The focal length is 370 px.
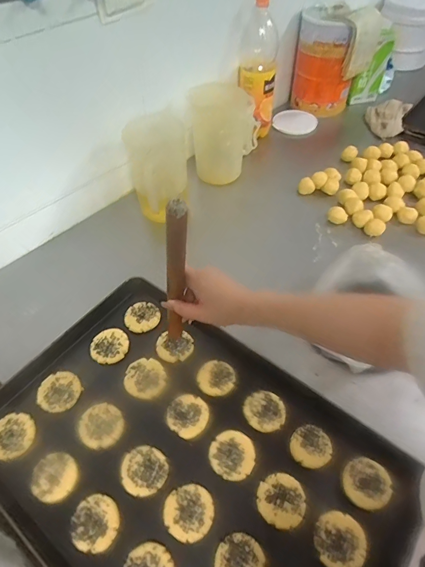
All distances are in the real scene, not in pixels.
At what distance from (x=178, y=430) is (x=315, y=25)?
108.2 cm

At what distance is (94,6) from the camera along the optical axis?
2.126 ft

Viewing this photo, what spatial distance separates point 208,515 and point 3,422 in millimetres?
348

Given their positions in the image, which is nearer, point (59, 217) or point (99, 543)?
point (99, 543)

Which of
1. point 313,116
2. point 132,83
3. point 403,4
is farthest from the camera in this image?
point 403,4

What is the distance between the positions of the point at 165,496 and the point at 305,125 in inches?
43.28

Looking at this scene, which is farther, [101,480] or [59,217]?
[59,217]

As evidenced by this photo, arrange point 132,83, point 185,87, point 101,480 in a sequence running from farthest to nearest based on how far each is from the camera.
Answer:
1. point 185,87
2. point 132,83
3. point 101,480

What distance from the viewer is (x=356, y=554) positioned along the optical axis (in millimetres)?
468

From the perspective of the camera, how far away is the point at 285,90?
118.0 cm

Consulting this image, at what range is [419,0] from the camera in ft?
4.209

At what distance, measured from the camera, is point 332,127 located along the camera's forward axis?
1.189 metres

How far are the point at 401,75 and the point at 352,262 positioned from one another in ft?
3.517

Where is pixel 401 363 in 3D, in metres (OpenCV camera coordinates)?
(0.205, 0.086, 0.400)

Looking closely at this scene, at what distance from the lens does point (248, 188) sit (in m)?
0.940

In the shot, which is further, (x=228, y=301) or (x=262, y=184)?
(x=262, y=184)

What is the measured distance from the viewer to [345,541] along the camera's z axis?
1.549ft

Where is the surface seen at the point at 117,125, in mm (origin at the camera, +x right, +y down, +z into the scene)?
(-207, -344, 803)

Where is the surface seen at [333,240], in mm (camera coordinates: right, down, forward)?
(262, -93, 800)

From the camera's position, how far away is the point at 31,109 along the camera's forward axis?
2.368ft

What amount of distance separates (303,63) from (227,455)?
1.079 meters

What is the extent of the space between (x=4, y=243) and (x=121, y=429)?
0.499 m

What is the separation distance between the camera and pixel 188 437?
0.544 metres
